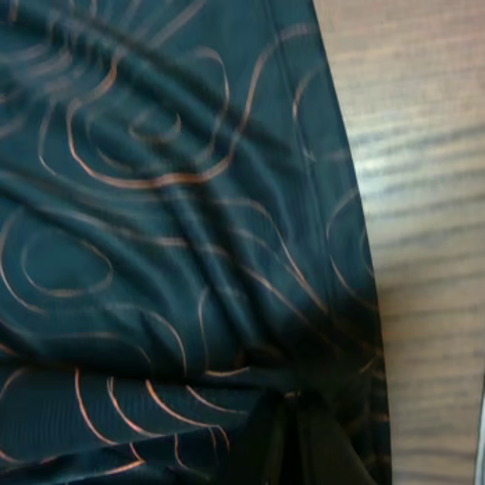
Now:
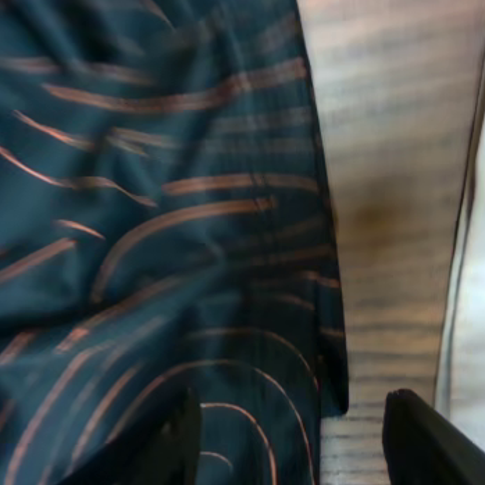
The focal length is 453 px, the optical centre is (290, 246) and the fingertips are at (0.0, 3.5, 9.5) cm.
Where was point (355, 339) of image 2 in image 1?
[400, 461]
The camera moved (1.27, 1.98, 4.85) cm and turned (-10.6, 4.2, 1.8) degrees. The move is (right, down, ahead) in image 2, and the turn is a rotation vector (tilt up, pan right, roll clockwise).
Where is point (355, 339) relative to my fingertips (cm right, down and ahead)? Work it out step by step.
In image 1: (400, 461)
Lens distortion: small, but the parallax is too slight for a reliable depth
Depth ≈ 14.4 cm
Right of the camera = (x - centre x) × depth / focal length = (355 - 290) × 14.4 / 453 = 2.1 cm
Down from the camera = (y - centre y) × depth / focal length = (339 - 246) × 14.4 / 453 = 3.0 cm
From the fingertips = (right, down, depth) - fingertips = (2.1, 3.0, 14.4) - (0.0, 3.5, 9.5) = (2.1, -0.5, 4.9) cm
Between the fingers? no
